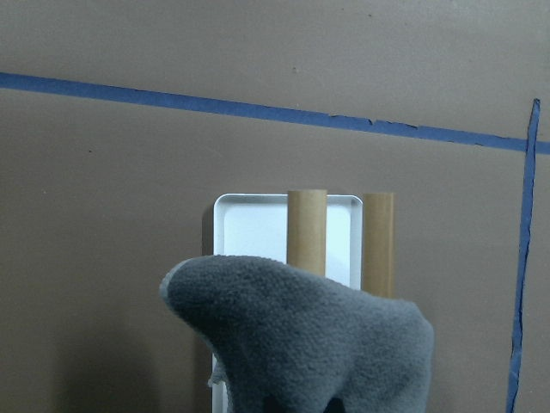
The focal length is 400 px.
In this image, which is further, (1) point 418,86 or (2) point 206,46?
(1) point 418,86

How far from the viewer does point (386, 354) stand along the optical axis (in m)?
0.147

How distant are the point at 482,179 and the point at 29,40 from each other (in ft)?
1.110

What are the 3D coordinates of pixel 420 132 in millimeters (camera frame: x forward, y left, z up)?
(303, -110, 57)

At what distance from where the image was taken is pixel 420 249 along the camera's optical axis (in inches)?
11.95

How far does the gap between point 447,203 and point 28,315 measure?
306 mm

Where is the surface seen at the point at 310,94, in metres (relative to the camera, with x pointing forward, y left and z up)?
(0.290, -0.026, 0.083)

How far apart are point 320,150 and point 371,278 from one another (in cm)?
13.3

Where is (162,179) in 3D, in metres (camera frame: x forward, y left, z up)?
(0.275, 0.077, 0.020)

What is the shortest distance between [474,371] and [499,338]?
0.032 meters

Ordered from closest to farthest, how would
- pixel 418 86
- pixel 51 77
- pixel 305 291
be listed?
pixel 305 291 < pixel 51 77 < pixel 418 86

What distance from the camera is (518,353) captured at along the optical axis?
316mm

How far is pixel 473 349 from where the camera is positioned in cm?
31.0

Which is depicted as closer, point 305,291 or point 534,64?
point 305,291

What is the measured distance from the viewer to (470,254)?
310mm

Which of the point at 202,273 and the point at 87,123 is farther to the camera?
the point at 87,123

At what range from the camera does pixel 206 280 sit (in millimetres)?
144

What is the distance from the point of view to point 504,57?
1.026 ft

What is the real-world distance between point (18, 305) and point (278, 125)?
21.2 centimetres

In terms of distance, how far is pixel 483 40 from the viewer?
31.0 centimetres

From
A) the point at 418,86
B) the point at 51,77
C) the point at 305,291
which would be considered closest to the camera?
the point at 305,291

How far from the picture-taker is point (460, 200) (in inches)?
12.13

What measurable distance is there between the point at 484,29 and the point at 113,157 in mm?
294
